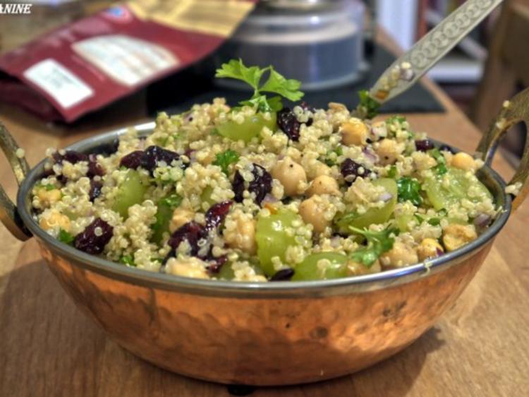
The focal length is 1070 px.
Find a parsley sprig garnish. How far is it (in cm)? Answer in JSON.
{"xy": [260, 88], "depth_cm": 39.6}
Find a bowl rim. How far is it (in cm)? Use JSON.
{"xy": [246, 287], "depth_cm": 31.0}
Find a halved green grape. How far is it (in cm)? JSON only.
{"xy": [453, 188], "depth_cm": 38.3}
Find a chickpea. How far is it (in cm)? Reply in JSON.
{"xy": [187, 268], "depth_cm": 32.3}
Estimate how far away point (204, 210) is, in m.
0.357
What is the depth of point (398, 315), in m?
0.332
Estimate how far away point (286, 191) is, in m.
0.369
